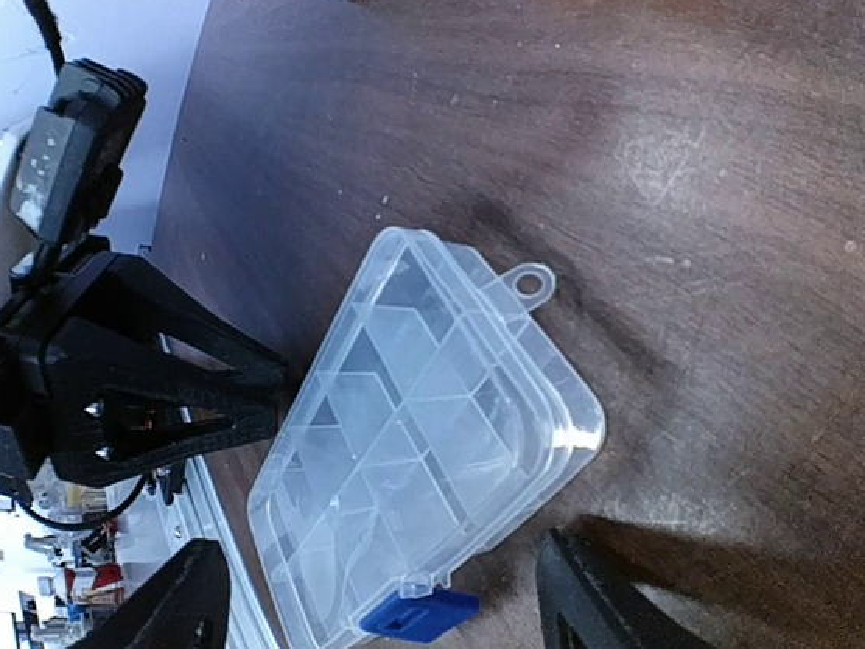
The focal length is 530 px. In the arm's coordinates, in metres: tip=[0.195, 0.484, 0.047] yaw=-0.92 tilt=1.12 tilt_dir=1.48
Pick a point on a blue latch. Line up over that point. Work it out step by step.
Blue latch: at (417, 620)
Going straight down, the gripper lands at: (438, 556)
Gap right in the image ≈ -0.007 m
Gap up in the image ≈ -0.017 m
Image right, in the arm's axes = (cos(yaw), sin(yaw)) = (cos(-0.92), sin(-0.92)) = (0.606, -0.796)
Image up, in the arm's axes = (-sin(yaw), cos(yaw)) = (0.796, 0.606)
Move = gap right * image right + gap up * image up = -0.007 * (0.606, -0.796) + (-0.017) * (0.796, 0.606) = (-0.018, -0.005) m
New position = tip + move = (0.195, 0.484) + (-0.018, -0.005) = (0.177, 0.479) m
Length of the move = sqrt((-0.018)^2 + (-0.005)^2) = 0.019 m
Lined up before the move (within 0.02 m)? 0.019 < 0.02, so yes
